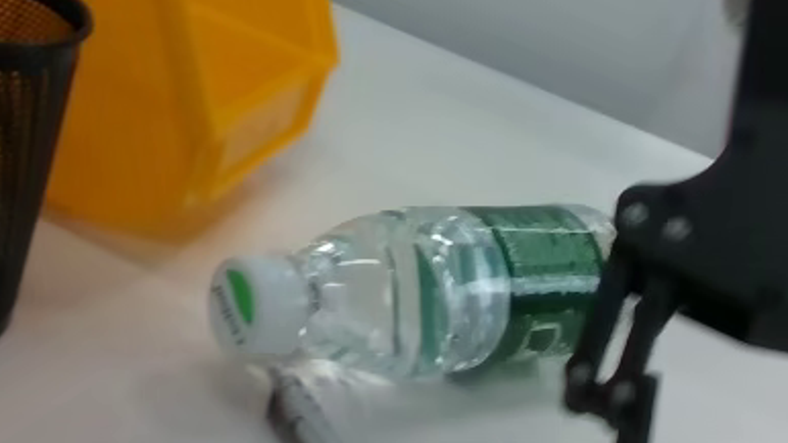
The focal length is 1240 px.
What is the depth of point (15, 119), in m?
0.344
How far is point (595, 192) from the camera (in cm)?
70.3
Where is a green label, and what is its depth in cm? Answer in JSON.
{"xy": [548, 245], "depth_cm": 45.9}
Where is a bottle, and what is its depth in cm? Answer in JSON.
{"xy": [421, 290], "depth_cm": 41.9}
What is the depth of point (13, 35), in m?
0.395
